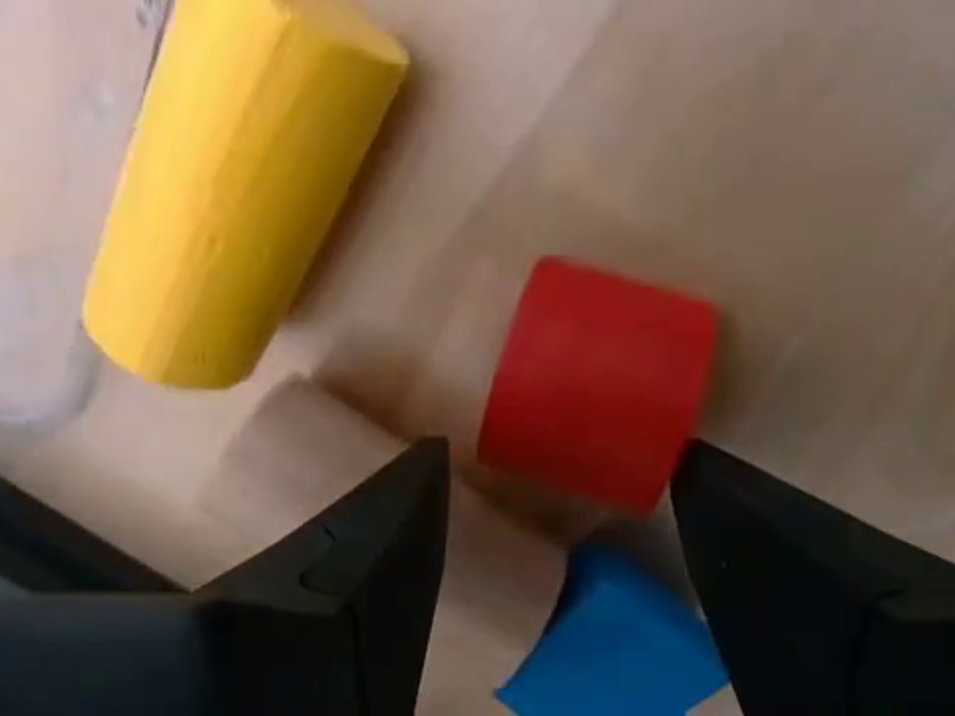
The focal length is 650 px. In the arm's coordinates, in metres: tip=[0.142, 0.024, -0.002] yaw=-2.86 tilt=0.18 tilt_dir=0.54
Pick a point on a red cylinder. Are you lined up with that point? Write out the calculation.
Red cylinder: pixel (597, 382)
Going straight down, the gripper lands at: (557, 477)
Error right in the picture ≈ 0.005 m
Error up in the picture ≈ 0.022 m
Picture right, in the arm's axes = (cos(yaw), sin(yaw)) = (cos(-2.86), sin(-2.86)) = (-0.961, -0.278)
Picture up, in the arm's axes = (-sin(yaw), cos(yaw)) = (0.278, -0.961)
Move = error right × picture right + error up × picture up = 0.005 × (-0.961, -0.278) + 0.022 × (0.278, -0.961) = (0.001, -0.023) m
Target = tip + move = (0.142, 0.024) + (0.001, -0.023) = (0.143, 0.001) m
Distance to move = √(0.001² + (-0.023)²) = 0.023 m
Lined up (within 0.02 m)? 0.023 ≥ 0.02, so no
